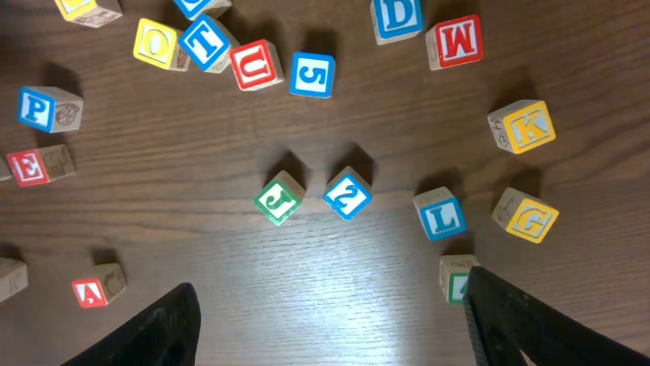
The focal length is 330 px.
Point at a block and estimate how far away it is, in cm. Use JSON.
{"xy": [524, 215], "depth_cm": 25.4}
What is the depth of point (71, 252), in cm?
33.8
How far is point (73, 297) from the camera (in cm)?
35.3
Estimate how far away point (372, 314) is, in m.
0.326
